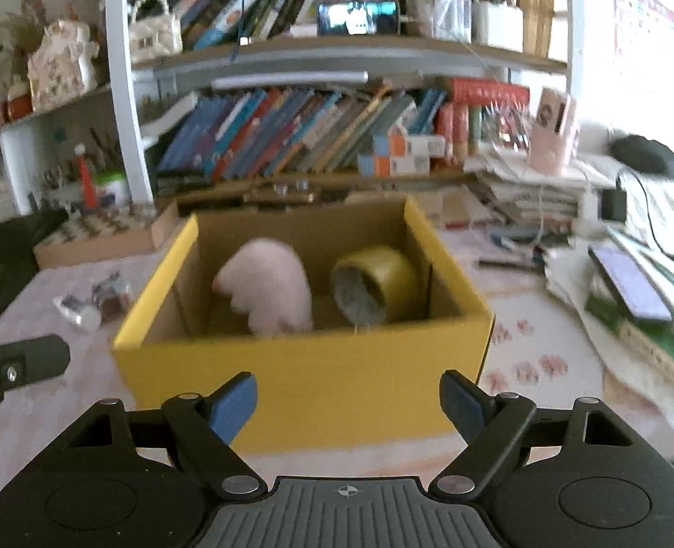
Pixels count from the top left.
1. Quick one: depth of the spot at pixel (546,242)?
51.9 cm
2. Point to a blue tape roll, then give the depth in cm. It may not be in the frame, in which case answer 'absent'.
absent
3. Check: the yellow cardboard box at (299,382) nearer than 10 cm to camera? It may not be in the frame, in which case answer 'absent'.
No
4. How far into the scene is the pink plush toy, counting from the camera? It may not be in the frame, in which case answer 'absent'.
33.6 cm
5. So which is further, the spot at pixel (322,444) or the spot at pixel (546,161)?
The spot at pixel (546,161)
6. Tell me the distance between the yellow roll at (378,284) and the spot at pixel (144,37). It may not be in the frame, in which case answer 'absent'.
63.9 cm
